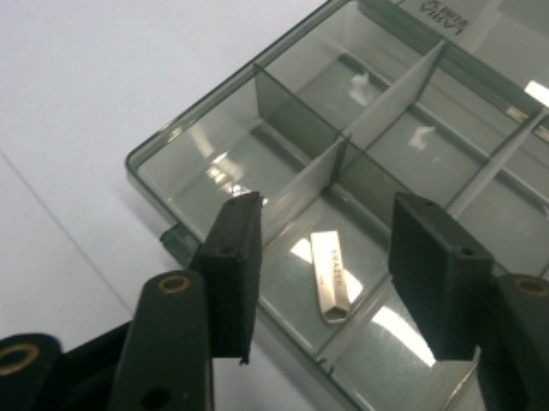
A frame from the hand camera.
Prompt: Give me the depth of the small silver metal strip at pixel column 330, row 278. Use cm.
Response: Around 15.3 centimetres.

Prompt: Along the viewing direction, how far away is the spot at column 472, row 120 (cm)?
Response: Somewhere near 18.1 centimetres.

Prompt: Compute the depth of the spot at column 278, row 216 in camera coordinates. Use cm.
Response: I'd estimate 14.5 centimetres.

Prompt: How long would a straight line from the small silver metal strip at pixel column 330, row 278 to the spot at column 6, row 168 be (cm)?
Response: approx 16.1 centimetres

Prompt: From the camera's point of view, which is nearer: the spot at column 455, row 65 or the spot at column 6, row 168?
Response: the spot at column 455, row 65

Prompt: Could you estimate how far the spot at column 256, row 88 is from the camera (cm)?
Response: It's roughly 16.2 centimetres from the lens.

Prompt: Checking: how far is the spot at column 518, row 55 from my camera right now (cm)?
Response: The depth is 19.8 centimetres.

